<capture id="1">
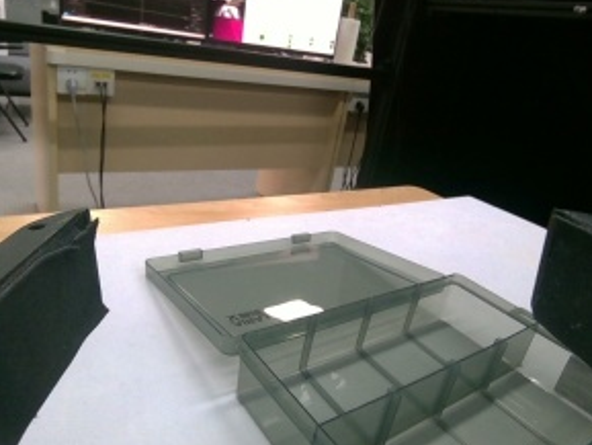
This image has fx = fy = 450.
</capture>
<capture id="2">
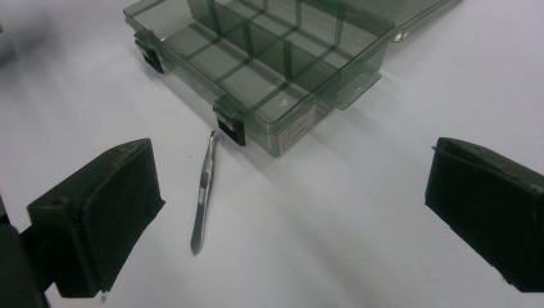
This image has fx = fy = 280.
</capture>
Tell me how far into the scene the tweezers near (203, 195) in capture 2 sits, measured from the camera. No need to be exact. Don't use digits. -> nineteen centimetres
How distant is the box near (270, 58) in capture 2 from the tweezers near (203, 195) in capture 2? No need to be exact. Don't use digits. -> thirteen centimetres
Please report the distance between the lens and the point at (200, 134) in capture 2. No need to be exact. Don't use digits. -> twenty-two centimetres
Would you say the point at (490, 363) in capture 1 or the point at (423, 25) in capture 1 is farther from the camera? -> the point at (423, 25) in capture 1
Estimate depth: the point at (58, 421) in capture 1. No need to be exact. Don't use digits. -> twenty-two centimetres
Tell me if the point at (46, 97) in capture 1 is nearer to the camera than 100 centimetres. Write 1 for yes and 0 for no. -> 0
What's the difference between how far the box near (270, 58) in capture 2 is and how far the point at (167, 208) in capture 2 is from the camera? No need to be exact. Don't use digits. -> five centimetres
